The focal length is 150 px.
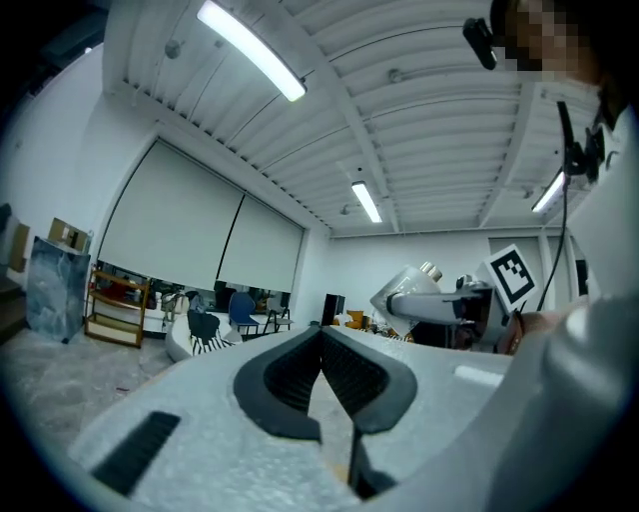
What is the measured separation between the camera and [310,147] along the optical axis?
1.942 m

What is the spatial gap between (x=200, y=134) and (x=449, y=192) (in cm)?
428.9

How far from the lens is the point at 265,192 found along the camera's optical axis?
9.002 ft

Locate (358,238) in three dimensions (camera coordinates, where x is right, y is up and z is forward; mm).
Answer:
(1152, 336, 4290)

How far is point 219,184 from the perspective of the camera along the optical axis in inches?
88.67

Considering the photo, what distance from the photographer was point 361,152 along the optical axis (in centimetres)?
188.0

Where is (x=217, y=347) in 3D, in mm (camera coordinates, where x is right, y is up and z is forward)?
(-1200, -1148, 1393)

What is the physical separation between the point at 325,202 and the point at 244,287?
246.2 cm

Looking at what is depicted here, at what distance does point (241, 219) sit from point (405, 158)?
2.915m

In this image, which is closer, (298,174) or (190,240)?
(190,240)

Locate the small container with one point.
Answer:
(411,291)

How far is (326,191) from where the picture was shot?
2.902 m

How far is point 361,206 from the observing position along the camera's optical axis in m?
3.172

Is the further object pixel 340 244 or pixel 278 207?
pixel 340 244

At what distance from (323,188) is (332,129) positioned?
4.108 feet

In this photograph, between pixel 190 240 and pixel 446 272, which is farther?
pixel 446 272

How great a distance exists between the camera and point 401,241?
3.590m

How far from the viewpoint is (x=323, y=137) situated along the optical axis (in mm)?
1745
